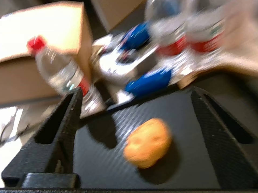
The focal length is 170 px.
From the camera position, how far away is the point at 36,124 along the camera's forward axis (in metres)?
0.467

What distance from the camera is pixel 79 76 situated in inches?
14.93

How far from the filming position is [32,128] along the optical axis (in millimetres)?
464

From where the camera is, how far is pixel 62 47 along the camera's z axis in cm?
41.1

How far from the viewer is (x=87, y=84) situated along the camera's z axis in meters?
0.422

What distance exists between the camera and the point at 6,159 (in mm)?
435

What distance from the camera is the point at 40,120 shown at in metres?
0.474
